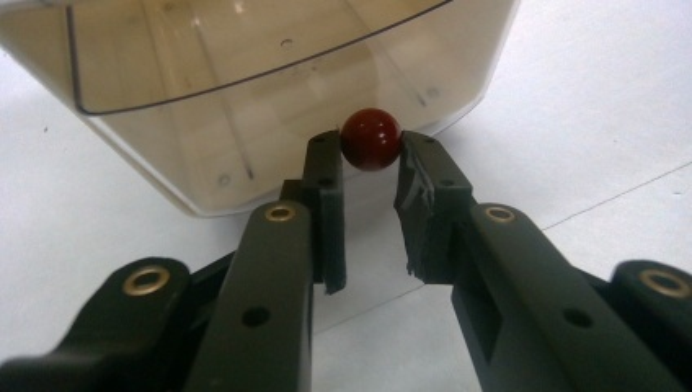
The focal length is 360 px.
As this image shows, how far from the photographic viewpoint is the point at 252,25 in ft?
0.613

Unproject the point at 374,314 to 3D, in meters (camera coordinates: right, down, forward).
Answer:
(0.010, 0.043, 0.130)

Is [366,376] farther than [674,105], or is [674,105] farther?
[674,105]

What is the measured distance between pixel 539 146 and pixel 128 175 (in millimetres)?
190

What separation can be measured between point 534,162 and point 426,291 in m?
0.074

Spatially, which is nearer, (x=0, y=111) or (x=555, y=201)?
(x=555, y=201)

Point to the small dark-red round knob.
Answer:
(371, 139)

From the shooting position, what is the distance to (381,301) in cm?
13.2

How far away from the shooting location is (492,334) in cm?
7.0

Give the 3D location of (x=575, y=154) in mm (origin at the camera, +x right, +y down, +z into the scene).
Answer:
(99, -18, 152)

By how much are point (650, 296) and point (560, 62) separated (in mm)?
152

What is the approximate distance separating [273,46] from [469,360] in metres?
0.163

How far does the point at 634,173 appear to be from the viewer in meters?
0.145

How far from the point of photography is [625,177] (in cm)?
14.5

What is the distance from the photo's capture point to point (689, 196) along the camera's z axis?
0.455ft

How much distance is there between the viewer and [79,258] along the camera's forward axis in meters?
0.150

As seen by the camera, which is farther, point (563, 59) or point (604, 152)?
point (563, 59)

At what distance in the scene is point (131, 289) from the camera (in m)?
0.062
